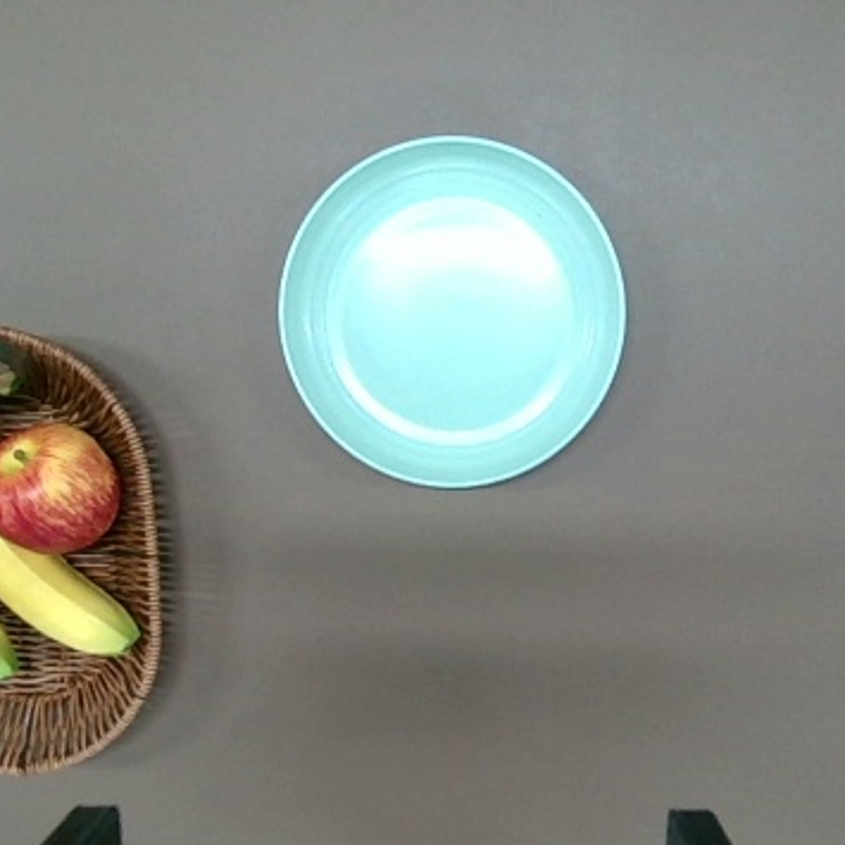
Input: Determine whether the plate located at [451, 296] is wider than 100 mm.
Output: yes
Input: depth of the plate located at [451, 296]
Output: 540 mm
